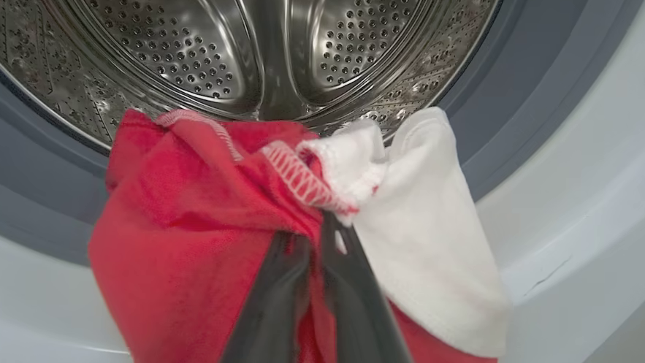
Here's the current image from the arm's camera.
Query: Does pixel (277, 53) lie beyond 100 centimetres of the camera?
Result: no
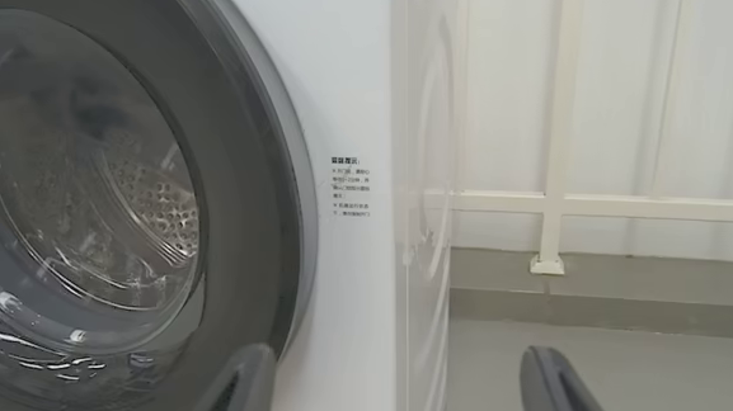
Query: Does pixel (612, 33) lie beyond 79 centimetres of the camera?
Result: yes
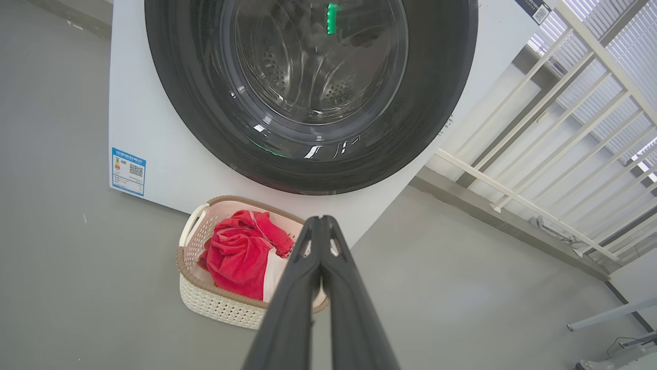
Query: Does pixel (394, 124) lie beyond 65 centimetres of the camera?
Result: no
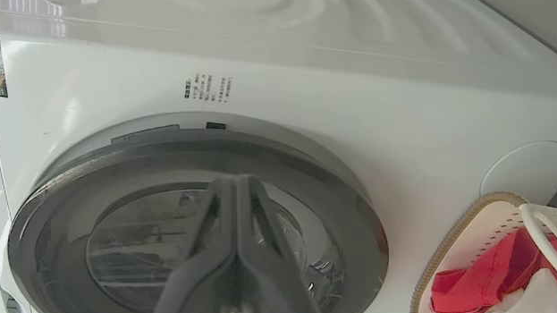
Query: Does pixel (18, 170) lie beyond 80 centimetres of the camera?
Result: no
